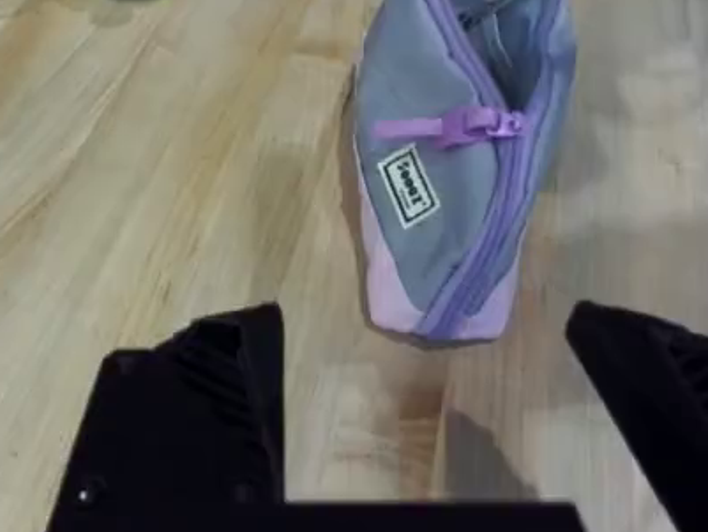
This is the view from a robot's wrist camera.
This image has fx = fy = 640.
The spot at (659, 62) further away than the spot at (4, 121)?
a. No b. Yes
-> b.
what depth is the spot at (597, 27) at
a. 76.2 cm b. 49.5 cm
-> b.
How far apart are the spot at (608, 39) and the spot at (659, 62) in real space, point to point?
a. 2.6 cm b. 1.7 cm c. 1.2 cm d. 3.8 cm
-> d.
